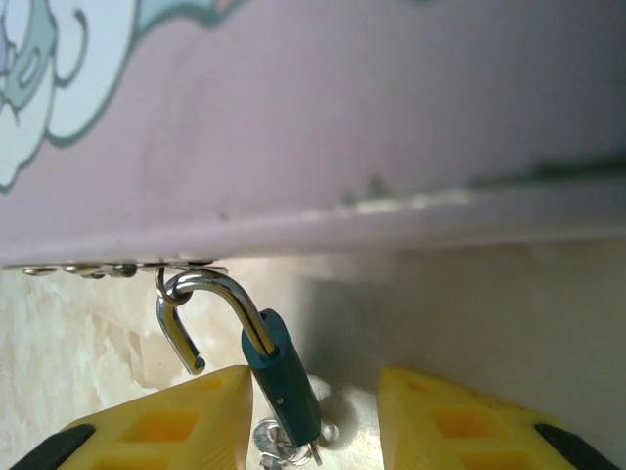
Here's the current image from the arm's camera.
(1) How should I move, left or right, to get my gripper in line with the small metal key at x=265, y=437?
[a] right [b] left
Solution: b
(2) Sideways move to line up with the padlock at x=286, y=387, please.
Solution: left: 0.007 m
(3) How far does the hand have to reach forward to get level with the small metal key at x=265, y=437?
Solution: 0.007 m
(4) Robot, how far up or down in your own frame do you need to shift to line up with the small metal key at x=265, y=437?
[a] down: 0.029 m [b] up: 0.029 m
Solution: a
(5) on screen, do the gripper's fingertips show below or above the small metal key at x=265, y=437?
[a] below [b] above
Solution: b
